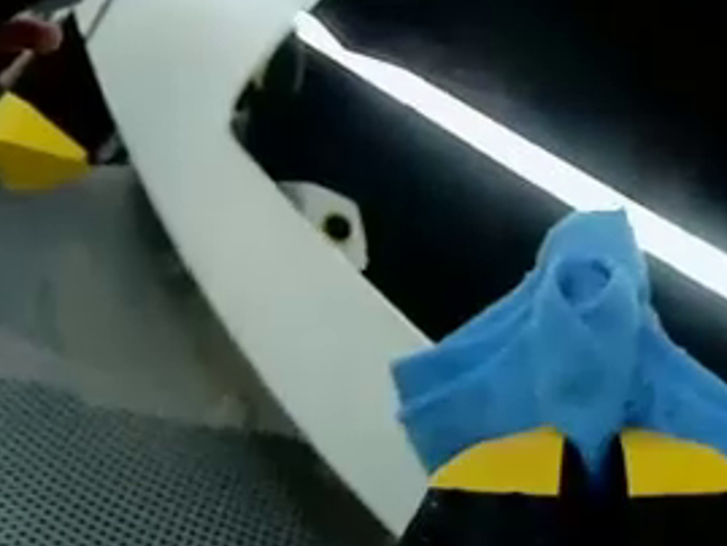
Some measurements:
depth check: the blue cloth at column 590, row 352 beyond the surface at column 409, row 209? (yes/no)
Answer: no
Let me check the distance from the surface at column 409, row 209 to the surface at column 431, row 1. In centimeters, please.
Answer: ~8.7 cm
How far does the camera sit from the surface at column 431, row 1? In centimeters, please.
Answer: ~20.2 cm
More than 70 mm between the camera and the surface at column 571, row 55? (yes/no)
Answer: yes
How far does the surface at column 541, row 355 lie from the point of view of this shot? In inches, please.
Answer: ~4.5 in
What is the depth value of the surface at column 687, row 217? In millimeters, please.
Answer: ~127 mm
